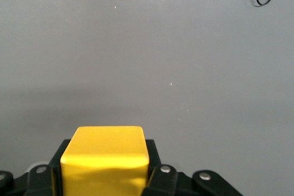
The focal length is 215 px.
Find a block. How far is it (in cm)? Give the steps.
Location: (104, 165)
Endpoints: (61, 167), (148, 167)
Size in the image = 148 - 61 = 87 px
Actual size ≈ 4.8 cm
Depth = focal length · actual size / size in the image = 215 · 4.8 / 87 = 11.9 cm
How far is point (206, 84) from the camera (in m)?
0.545
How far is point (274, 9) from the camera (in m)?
0.500
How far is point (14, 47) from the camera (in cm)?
53.2
